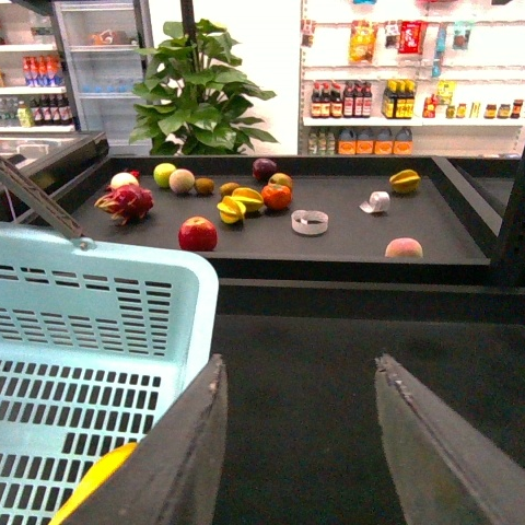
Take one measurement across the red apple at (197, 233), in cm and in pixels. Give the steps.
Physical size ≈ 9.0 cm
Edge pixels: (178, 233), (217, 233)
Apparent size = 217 - 178 = 39 px
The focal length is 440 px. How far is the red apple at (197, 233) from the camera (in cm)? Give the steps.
Depth = focal length × physical size / apparent size = 440 × 9.0 / 39 = 101.5 cm
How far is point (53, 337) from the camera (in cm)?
49.0
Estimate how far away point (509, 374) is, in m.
0.70
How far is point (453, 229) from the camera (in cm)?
114.1
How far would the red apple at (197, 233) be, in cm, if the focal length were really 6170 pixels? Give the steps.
Depth = focal length × physical size / apparent size = 6170 × 9.0 / 39 = 1423.8 cm
